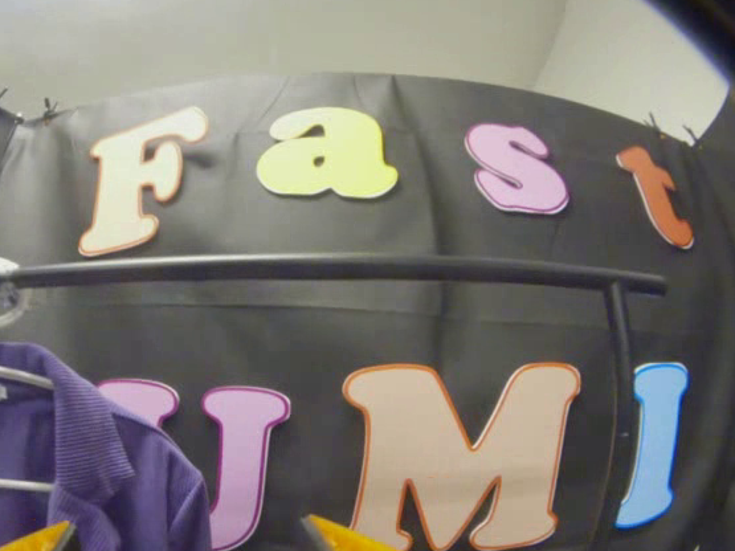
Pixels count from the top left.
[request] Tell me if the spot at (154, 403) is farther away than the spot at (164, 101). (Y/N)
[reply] N.
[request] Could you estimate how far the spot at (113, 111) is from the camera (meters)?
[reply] 0.83 m.
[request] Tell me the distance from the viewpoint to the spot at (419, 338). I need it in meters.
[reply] 0.57 m.
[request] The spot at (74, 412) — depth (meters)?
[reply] 0.22 m.
